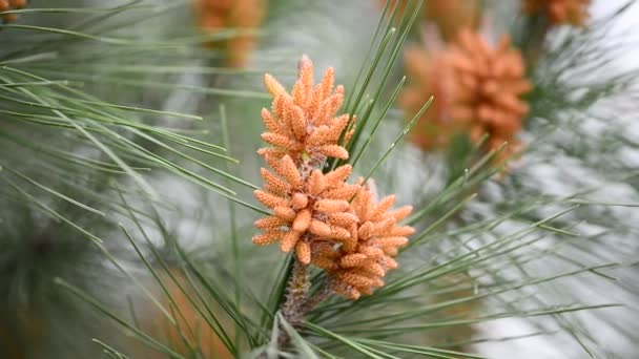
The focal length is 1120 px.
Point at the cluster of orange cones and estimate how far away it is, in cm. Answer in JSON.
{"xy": [321, 195], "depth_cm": 37.6}
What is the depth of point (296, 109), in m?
0.370
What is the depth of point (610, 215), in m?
0.544
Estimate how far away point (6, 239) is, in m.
0.560
